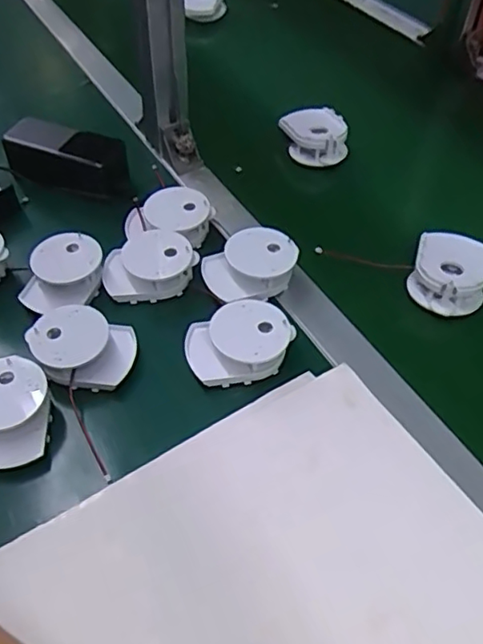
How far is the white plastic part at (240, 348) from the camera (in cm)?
48.3
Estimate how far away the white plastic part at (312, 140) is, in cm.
67.0
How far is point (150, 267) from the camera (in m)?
0.527
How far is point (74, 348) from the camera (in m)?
0.469
